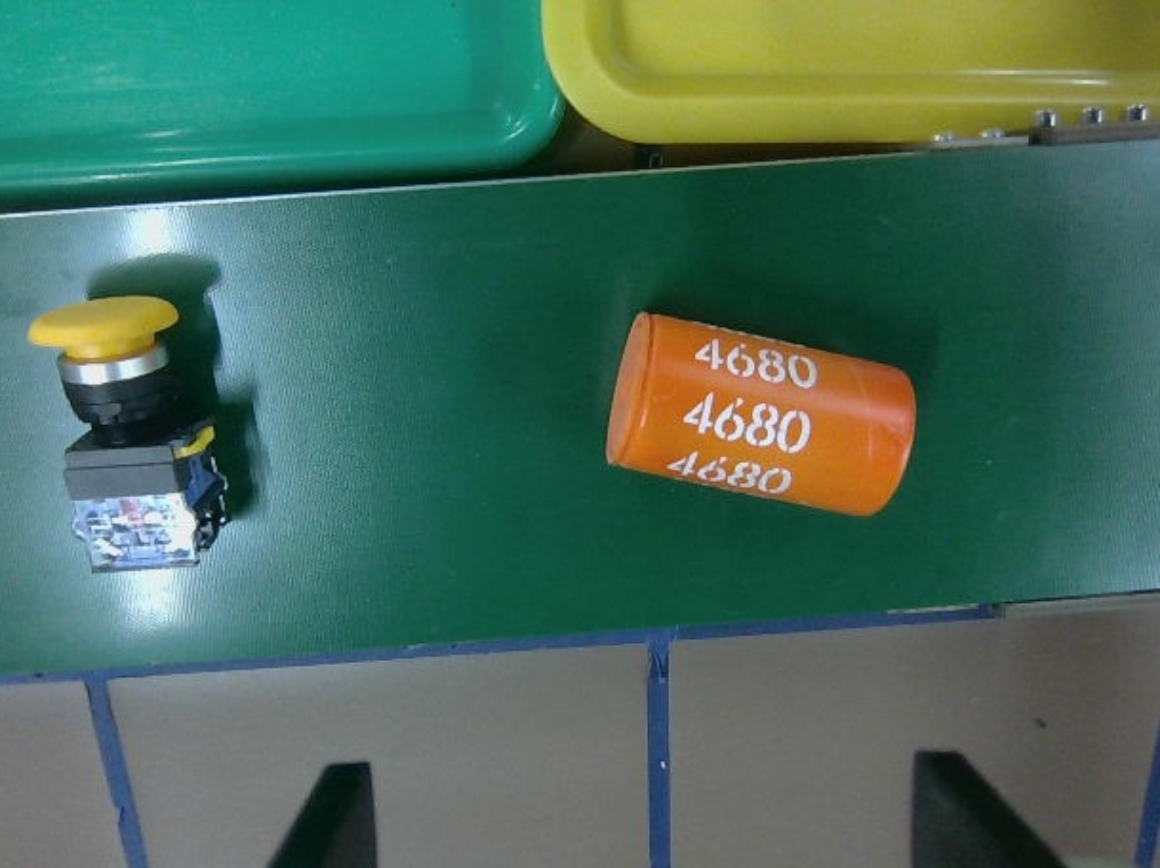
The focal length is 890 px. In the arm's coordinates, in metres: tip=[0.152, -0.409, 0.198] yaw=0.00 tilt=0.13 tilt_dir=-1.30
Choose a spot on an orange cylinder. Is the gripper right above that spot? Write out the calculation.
Orange cylinder: pixel (717, 408)
Where the gripper would land: (592, 534)
Gap right in the picture ≈ 0.033 m
Gap up in the picture ≈ 0.049 m
Picture right, in the arm's axes = (cos(yaw), sin(yaw)) = (cos(0.00), sin(0.00)) = (1.000, 0.000)
Picture up, in the arm's axes = (-sin(yaw), cos(yaw)) = (0.000, 1.000)
Move = gap right × picture right + gap up × picture up = 0.033 × (1.000, 0.000) + 0.049 × (0.000, 1.000) = (0.033, 0.049) m
New position = tip + move = (0.152, -0.409) + (0.033, 0.049) = (0.185, -0.360) m
Length of the move = √(0.033² + 0.049²) = 0.059 m
Lined up (within 0.02 m)? 0.059 ≥ 0.02, so no
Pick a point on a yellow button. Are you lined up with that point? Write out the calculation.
Yellow button: pixel (103, 328)
Where the gripper would land: (592, 534)
Gap right in the picture ≈ -0.136 m
Gap up in the picture ≈ 0.074 m
Picture right, in the arm's axes = (cos(yaw), sin(yaw)) = (cos(0.00), sin(0.00)) = (1.000, 0.000)
Picture up, in the arm's axes = (-sin(yaw), cos(yaw)) = (0.000, 1.000)
Move = gap right × picture right + gap up × picture up = -0.136 × (1.000, 0.000) + 0.074 × (0.000, 1.000) = (-0.136, 0.074) m
New position = tip + move = (0.152, -0.409) + (-0.136, 0.074) = (0.016, -0.335) m
Length of the move = √((-0.136)² + 0.074²) = 0.155 m
Lined up (within 0.02 m)? 0.155 ≥ 0.02, so no
